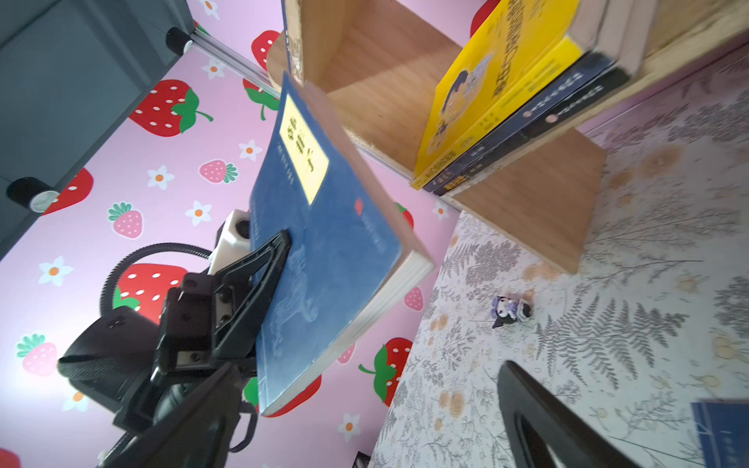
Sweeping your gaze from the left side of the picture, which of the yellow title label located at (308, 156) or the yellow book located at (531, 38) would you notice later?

The yellow book.

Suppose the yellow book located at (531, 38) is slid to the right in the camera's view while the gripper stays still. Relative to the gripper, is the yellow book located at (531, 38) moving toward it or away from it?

Away from it.

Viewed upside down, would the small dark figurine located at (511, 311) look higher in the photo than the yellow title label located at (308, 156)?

Yes.

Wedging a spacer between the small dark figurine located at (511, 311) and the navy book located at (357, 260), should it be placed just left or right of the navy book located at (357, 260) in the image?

Right.

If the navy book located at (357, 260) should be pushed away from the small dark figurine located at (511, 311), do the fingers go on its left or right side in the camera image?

Right.

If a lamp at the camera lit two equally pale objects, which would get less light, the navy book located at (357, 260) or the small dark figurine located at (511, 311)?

The small dark figurine.

